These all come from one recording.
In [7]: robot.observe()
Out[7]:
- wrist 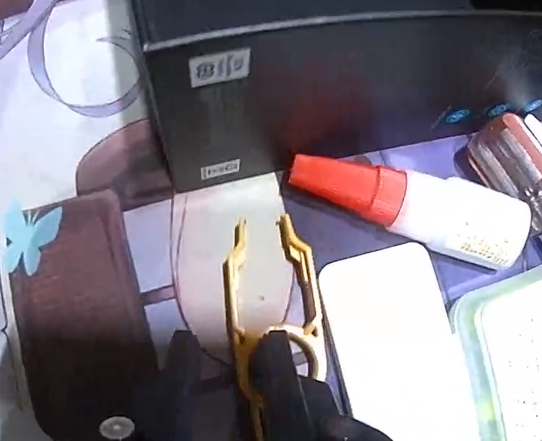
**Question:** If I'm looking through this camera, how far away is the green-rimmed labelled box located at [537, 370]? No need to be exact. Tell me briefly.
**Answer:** The green-rimmed labelled box located at [537, 370] sits about 123mm away.

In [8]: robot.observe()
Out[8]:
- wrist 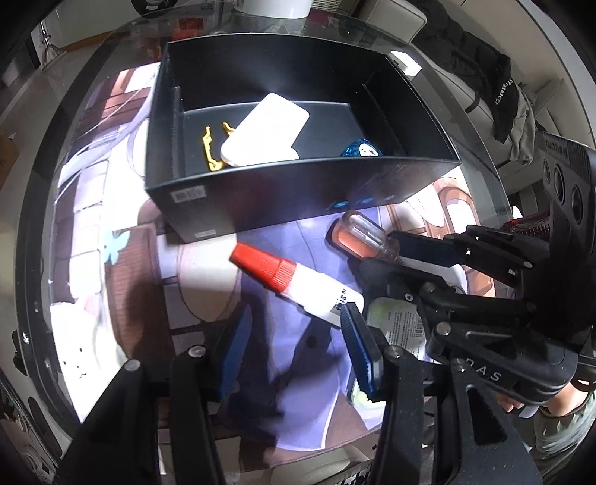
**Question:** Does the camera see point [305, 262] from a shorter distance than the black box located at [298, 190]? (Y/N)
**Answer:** N

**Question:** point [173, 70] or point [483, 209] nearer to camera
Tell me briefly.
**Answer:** I'd say point [173, 70].

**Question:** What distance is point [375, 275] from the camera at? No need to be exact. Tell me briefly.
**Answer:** 133mm, roughly.

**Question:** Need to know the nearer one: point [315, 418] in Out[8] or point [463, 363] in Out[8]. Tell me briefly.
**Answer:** Point [463, 363] in Out[8] sits closer.

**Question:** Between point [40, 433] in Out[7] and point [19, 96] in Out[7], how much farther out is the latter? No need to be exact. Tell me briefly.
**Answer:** Depth difference is 36mm.

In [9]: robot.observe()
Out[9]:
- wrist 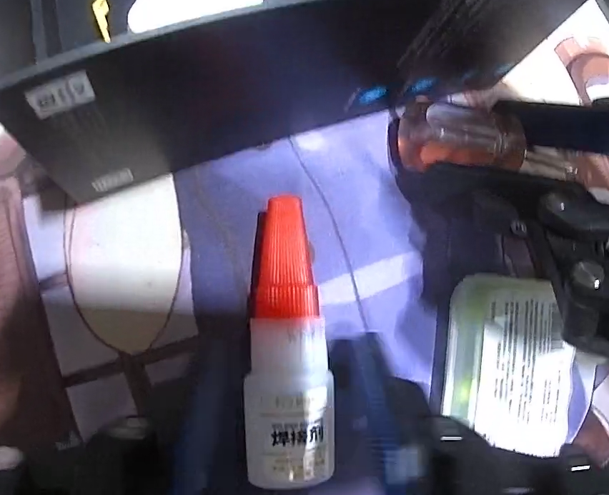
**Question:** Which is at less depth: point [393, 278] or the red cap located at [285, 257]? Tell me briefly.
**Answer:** Looks like the red cap located at [285, 257].

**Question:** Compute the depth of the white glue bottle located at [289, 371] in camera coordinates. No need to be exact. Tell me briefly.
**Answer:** That's 114mm.

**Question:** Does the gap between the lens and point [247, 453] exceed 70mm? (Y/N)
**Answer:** Y

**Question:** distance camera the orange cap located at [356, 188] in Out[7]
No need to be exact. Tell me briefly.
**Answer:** That's 137mm.

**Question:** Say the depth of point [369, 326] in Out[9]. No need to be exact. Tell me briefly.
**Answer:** The depth is 142mm.

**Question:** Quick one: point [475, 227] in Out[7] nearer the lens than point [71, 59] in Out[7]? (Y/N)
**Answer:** Y

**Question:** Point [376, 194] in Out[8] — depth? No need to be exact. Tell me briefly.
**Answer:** Point [376, 194] in Out[8] sits about 144mm away.

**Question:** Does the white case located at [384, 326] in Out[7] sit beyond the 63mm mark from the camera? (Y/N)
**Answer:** Y

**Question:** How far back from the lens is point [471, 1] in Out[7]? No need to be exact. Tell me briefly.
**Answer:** It's roughly 191mm from the lens.

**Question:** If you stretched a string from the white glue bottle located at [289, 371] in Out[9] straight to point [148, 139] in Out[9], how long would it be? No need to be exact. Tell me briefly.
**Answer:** They're about 72mm apart.

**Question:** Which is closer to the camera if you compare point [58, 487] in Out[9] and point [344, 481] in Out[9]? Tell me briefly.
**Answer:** It looks like point [58, 487] in Out[9] is nearer.

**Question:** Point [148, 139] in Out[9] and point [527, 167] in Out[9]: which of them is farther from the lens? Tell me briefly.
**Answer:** I'd go with point [527, 167] in Out[9].

